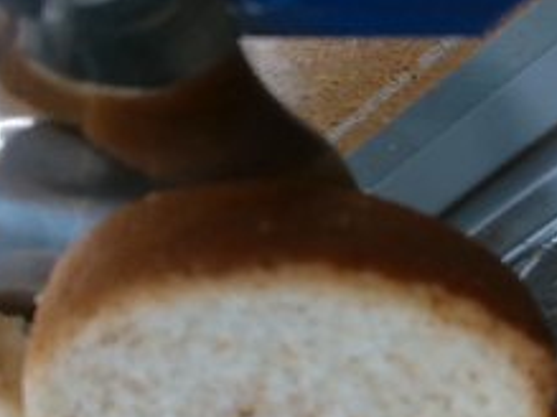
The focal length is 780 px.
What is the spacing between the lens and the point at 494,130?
0.16m

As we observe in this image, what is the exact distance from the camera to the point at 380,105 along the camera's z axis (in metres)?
0.17

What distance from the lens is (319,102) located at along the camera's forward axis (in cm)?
23.2

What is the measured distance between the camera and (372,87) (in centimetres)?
23.0

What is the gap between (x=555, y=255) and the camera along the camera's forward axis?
0.528ft

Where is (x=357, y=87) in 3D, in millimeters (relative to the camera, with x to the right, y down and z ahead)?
(23, -36, 231)

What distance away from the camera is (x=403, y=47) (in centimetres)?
22.6

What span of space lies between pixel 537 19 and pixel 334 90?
8.0 centimetres

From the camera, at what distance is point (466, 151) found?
16.4 centimetres

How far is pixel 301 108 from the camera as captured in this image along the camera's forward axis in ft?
0.77

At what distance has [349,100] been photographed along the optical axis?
0.760ft

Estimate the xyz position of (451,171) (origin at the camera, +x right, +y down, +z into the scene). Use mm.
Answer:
(37, -8, 165)

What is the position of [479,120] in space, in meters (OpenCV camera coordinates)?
(0.042, -0.018, 0.163)
